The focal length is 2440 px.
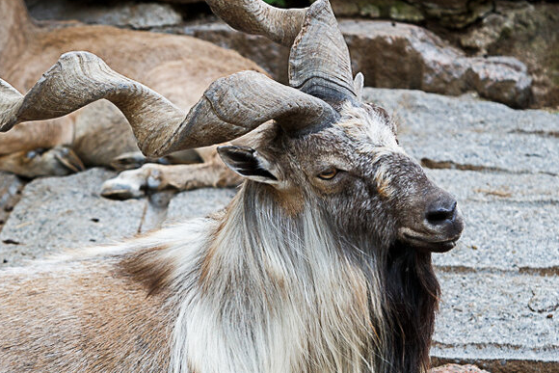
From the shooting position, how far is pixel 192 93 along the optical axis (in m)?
12.9

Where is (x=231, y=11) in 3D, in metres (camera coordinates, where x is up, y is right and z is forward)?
(0.57, -0.16, 8.00)

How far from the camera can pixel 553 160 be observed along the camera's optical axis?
12266 millimetres

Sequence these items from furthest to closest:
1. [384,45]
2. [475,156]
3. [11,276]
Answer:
1. [384,45]
2. [475,156]
3. [11,276]

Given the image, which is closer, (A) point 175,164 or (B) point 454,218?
(B) point 454,218

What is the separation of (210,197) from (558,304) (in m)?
3.09

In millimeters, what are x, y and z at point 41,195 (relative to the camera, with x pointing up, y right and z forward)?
(-44, -1221, 12495)

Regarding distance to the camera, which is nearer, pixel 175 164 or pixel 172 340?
pixel 172 340

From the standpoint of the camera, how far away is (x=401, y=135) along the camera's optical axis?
12.9 metres

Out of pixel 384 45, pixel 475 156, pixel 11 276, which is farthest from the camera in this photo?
pixel 384 45

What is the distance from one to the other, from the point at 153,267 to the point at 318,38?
3.53 ft

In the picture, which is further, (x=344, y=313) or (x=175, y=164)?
(x=175, y=164)

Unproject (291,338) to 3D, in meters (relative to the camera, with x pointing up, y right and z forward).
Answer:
(-0.47, 0.04, 7.46)

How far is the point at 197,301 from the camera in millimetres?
7866

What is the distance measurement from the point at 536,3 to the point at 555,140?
2.85 metres

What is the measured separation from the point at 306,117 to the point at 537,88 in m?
7.80

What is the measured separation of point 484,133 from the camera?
1302 cm

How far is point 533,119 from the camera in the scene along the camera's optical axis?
1355cm

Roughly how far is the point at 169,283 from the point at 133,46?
602 centimetres

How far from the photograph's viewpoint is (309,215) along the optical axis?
24.0ft

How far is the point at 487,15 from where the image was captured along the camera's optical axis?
15547mm

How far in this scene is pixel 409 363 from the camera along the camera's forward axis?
7.37 metres

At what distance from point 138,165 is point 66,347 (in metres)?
5.32
